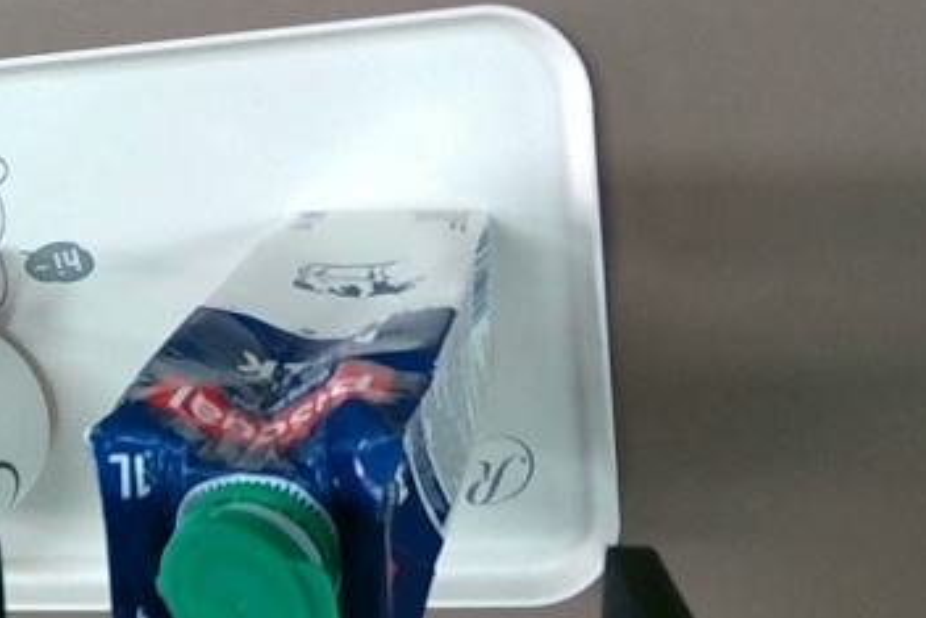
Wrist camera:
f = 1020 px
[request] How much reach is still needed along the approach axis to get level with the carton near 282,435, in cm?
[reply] approximately 3.2 cm
